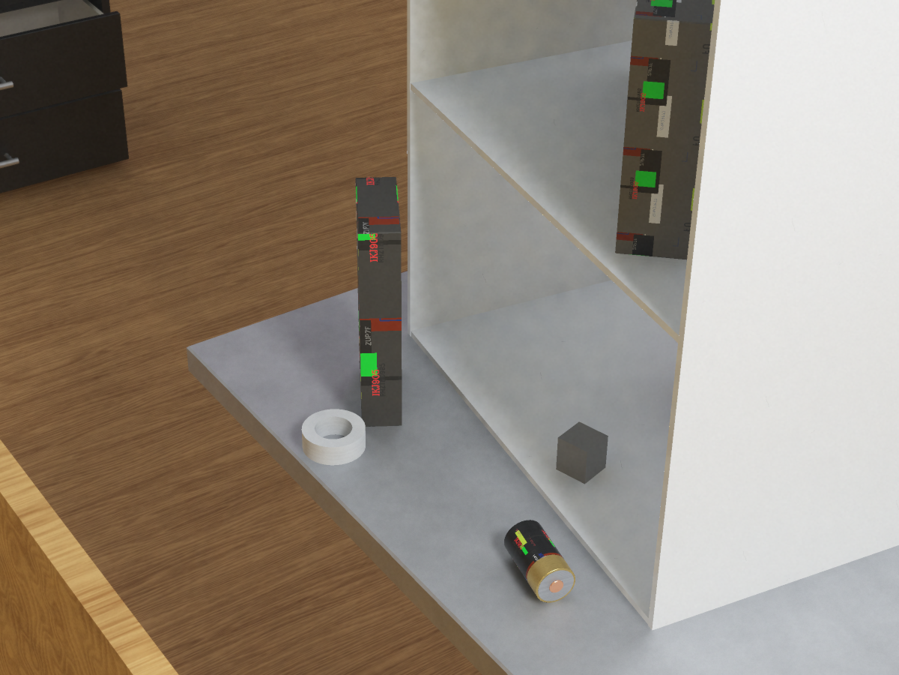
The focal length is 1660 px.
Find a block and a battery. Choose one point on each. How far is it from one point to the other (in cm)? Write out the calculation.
Block: pixel (581, 452), depth ≈ 135.8 cm
Battery: pixel (539, 561), depth ≈ 125.4 cm
Gap across the image ≈ 8.5 cm
Depth gap = 135.8 − 125.4 = 10.4 cm
Distance = √(gap across the image² + depth gap²) = √(8.5² + 10.4²) = 13.4 cm
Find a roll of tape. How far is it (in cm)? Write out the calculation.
Position in the image: (337, 446)
Edge pixels: (302, 436), (365, 436)
Apparent span = 365 − 302 = 63 px
Actual span ≈ 5.3 cm
Depth = focal length × actual span / apparent span = 1660 × 5.3 / 63 = 139.7 cm
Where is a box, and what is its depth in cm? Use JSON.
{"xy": [663, 126], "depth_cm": 112.5}
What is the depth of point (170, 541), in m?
2.224
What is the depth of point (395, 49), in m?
3.569
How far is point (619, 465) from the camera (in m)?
1.394
